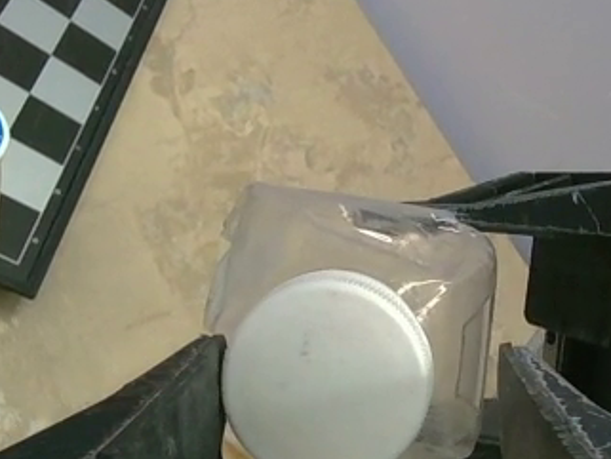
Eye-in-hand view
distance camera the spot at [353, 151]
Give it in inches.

26.9

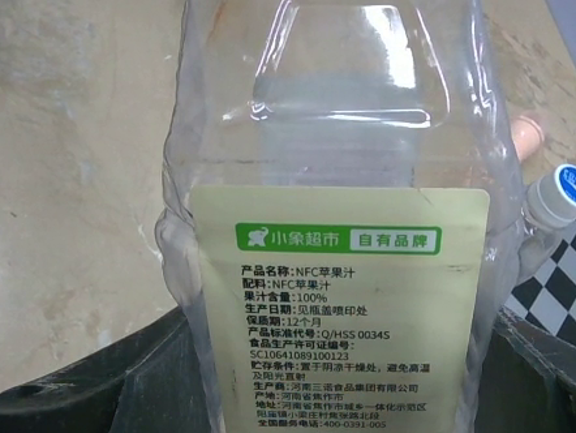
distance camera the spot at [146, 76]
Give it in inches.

18.2

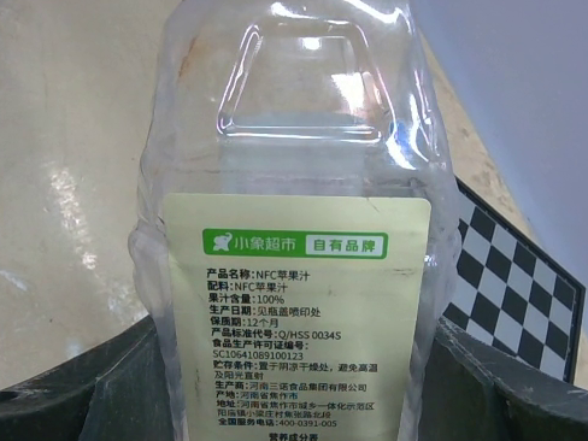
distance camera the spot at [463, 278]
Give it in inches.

19.9

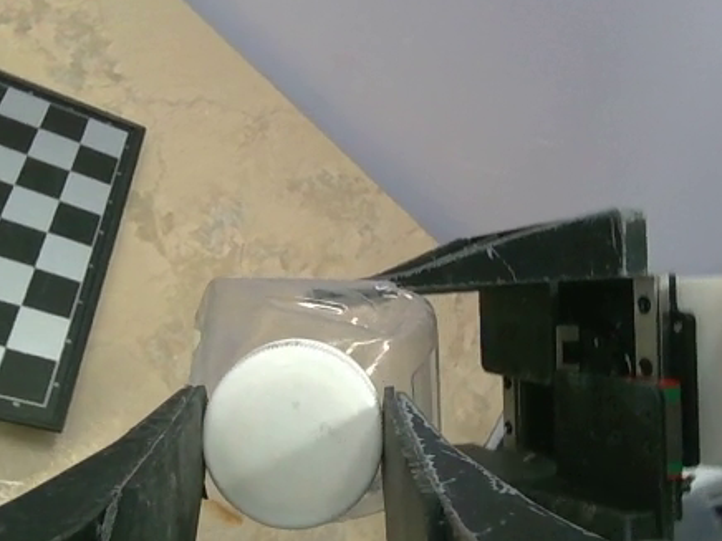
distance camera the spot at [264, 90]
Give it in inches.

30.9

